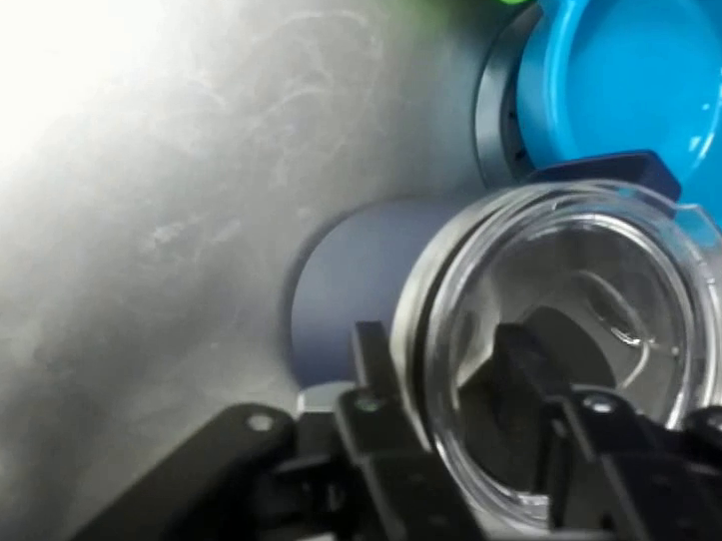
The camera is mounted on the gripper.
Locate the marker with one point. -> No marker visible.
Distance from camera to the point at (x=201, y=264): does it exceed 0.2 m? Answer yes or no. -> Yes.
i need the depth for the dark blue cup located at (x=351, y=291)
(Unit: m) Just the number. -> 0.232
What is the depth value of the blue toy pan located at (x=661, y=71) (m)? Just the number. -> 0.315
